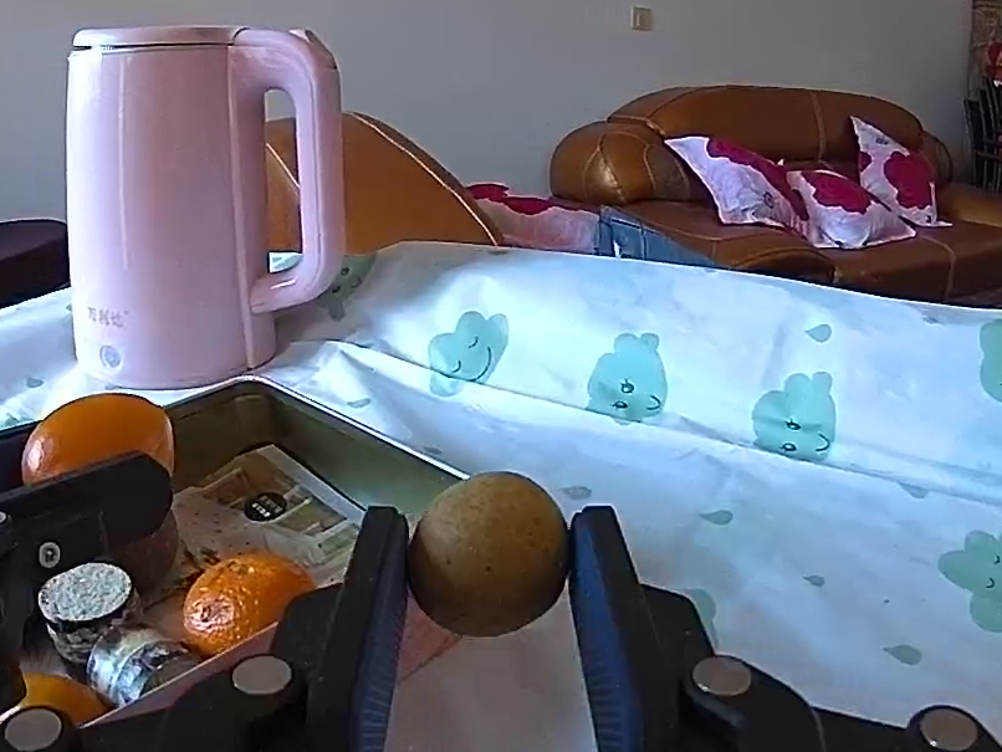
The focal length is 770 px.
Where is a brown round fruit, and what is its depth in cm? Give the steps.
Location: (489, 550)
Opposite edges: (487, 474), (487, 635)
Size in pixels = 635 - 474 = 161 px
Real size: about 2.5 cm
Distance = focal length * real size / size in pixels = 770 * 2.5 / 161 = 12.0 cm
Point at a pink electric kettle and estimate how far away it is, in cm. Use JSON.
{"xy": [178, 297], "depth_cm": 42.4}
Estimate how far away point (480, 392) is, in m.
0.417
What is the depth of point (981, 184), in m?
3.205
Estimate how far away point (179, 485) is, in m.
0.315
